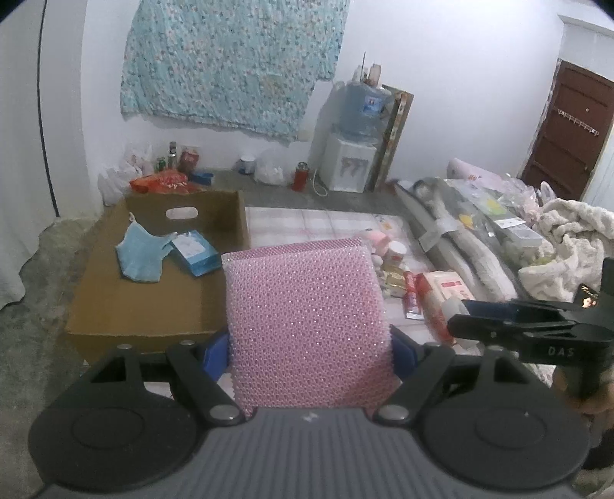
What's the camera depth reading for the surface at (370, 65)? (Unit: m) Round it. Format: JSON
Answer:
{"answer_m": 1.5}
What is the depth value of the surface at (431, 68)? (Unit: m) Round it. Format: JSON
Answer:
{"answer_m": 1.6}
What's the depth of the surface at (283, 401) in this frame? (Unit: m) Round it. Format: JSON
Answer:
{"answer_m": 0.1}
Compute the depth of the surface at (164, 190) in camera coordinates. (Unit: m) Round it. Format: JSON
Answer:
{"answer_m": 1.3}
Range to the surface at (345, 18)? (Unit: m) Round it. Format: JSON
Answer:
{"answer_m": 1.3}
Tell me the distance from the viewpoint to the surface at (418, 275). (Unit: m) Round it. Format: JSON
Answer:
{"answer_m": 0.6}
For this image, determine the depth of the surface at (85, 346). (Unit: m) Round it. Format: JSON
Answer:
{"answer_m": 0.3}
